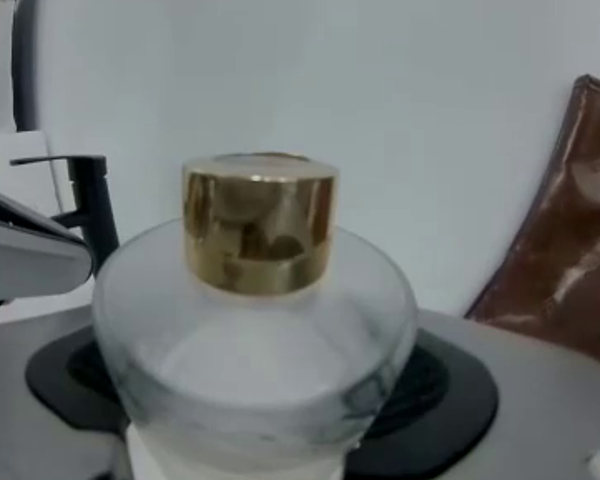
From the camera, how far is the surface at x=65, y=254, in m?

Close to 0.088 meters.

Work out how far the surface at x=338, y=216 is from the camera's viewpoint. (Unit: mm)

It's 220 millimeters away.

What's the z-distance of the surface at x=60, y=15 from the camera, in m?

Approximately 0.227 meters.

